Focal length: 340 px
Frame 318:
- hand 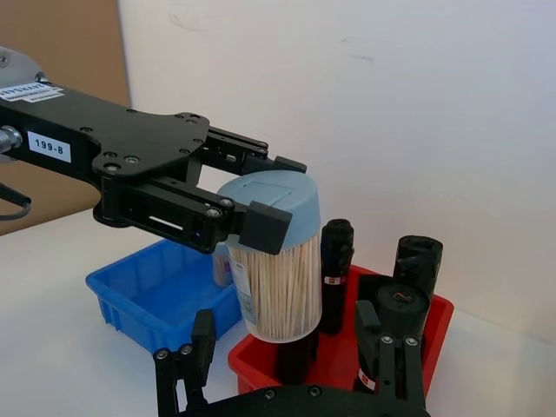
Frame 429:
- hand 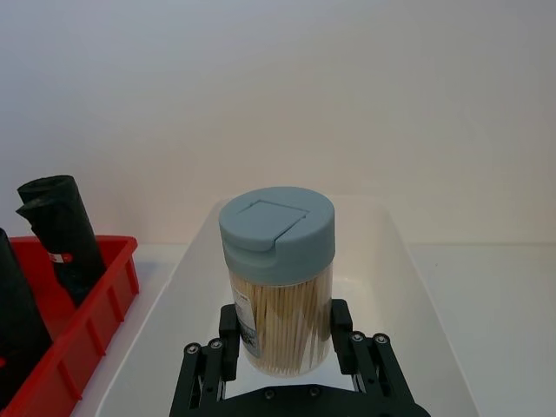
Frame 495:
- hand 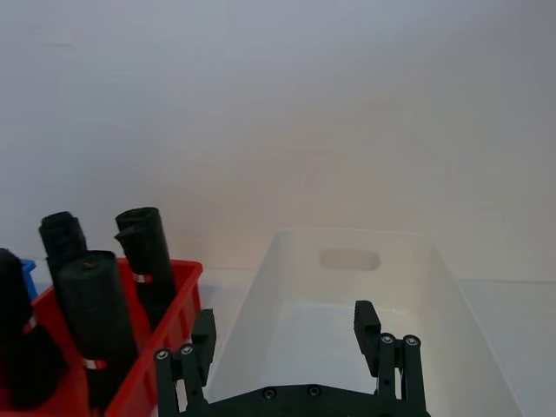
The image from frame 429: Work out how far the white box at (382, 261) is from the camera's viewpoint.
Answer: ~350 millimetres
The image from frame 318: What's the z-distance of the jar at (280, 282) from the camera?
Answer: ~161 millimetres
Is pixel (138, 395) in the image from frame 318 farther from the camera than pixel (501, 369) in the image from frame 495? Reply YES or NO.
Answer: YES
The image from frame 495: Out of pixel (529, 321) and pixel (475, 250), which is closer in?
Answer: pixel (529, 321)
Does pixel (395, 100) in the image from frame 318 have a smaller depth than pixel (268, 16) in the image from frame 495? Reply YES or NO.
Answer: NO
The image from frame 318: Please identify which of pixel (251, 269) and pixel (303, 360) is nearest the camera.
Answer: pixel (251, 269)
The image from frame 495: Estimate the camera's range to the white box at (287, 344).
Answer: ~407 millimetres
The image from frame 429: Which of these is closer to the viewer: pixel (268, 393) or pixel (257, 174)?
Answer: pixel (268, 393)
